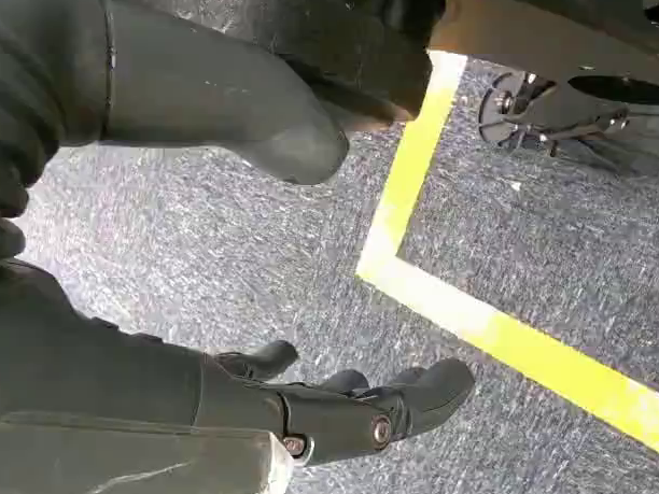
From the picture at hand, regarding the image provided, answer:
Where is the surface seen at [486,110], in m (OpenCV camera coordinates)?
(0.085, -0.074, 0.249)

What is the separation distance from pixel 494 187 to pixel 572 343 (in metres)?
0.086

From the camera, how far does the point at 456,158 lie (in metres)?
0.261

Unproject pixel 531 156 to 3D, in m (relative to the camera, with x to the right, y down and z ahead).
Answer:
(0.101, -0.045, 0.230)

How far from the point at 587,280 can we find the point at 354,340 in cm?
13.5

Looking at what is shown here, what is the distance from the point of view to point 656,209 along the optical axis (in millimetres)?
190

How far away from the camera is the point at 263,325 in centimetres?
33.6

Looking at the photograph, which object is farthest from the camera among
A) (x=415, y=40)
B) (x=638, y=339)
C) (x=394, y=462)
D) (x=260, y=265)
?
(x=260, y=265)

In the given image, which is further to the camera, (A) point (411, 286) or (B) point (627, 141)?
(A) point (411, 286)

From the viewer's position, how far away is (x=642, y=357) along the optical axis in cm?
18.5

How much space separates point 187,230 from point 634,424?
0.351m

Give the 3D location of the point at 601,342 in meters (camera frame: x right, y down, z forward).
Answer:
(0.118, 0.041, 0.196)

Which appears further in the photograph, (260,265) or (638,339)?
(260,265)

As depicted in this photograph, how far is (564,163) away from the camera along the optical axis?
21.8 centimetres

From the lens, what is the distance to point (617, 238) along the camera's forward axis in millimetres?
198

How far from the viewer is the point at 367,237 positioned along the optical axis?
0.958ft

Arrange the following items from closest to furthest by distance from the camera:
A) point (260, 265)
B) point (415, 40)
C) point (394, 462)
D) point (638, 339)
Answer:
1. point (415, 40)
2. point (638, 339)
3. point (394, 462)
4. point (260, 265)

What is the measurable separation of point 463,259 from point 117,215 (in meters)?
0.392

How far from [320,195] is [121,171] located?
0.295m

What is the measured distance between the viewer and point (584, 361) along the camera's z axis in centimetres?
19.9

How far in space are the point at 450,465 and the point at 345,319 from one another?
4.02 inches

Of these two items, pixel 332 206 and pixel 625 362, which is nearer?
pixel 625 362

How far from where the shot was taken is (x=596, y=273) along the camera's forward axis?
20.2 centimetres
